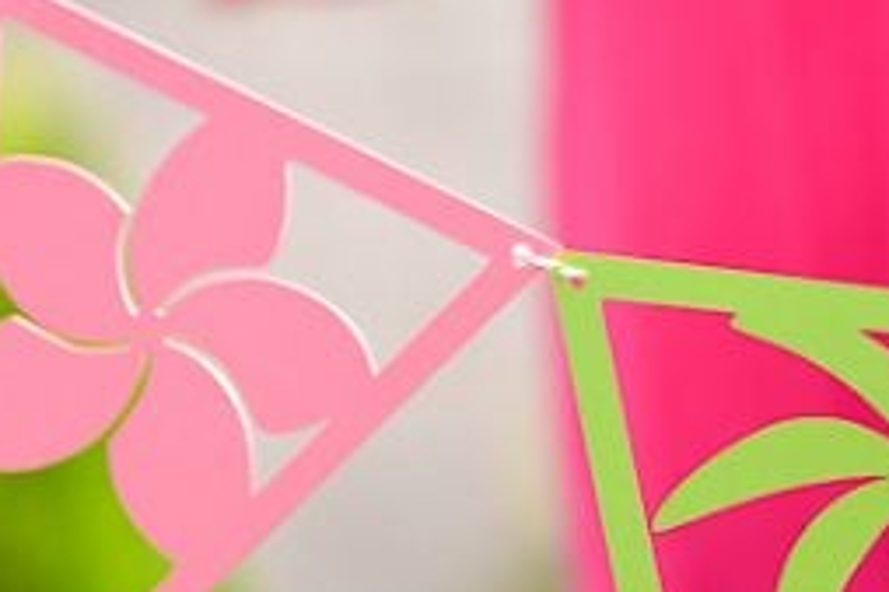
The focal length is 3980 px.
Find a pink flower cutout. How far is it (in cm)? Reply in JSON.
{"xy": [155, 334], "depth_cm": 85.6}
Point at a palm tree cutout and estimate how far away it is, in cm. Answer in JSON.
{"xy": [831, 565], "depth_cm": 84.0}
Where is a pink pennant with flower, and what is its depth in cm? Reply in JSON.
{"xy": [155, 355], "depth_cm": 85.4}
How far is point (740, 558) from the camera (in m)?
0.920
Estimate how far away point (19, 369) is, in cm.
85.8
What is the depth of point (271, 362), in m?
0.854
